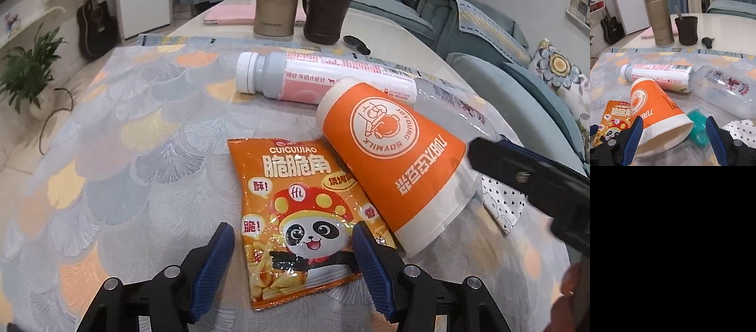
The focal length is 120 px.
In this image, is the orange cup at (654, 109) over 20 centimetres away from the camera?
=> No.
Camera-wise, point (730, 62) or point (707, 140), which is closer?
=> point (707, 140)
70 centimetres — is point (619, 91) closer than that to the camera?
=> Yes.
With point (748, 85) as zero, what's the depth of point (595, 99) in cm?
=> 10
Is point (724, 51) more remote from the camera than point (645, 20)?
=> No.
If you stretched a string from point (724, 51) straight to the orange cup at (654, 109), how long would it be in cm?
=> 30
